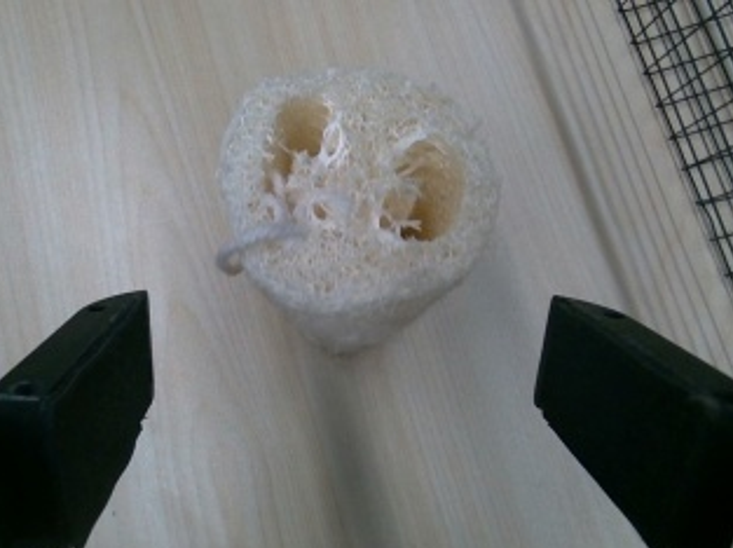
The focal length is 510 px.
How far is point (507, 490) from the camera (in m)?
0.172
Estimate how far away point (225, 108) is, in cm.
19.4
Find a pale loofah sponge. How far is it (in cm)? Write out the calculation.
Location: (359, 181)
Edge pixels: (239, 107), (458, 280)
Apparent size = sqrt((458 - 239)^2 + (280 - 107)^2) = 279 px
Actual size ≈ 5.8 cm
Depth = focal length * actual size / apparent size = 510 * 5.8 / 279 = 10.6 cm
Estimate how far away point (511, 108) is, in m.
0.190
